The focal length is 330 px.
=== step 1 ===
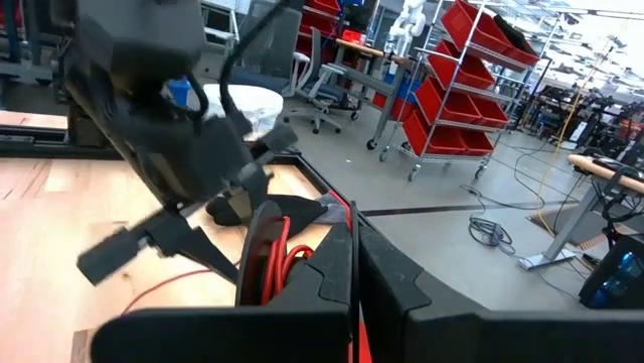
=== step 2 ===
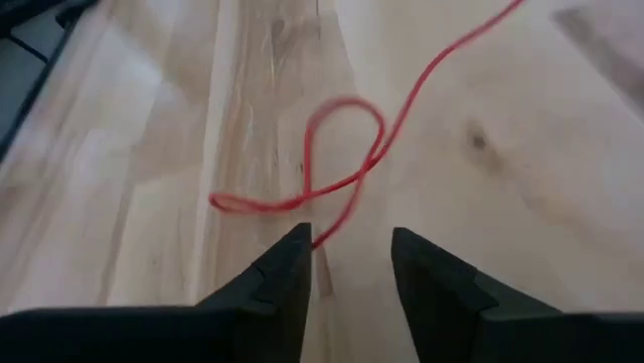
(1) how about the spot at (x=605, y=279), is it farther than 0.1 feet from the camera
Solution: Yes
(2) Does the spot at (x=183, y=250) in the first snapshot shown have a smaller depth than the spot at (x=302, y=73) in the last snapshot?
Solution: No
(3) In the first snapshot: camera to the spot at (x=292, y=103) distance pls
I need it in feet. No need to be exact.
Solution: 13 feet
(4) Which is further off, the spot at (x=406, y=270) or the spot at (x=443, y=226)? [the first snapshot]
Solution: The spot at (x=443, y=226)
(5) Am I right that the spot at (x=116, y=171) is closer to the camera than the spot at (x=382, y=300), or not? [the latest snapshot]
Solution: No
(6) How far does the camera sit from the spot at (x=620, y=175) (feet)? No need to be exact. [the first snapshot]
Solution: 6 feet
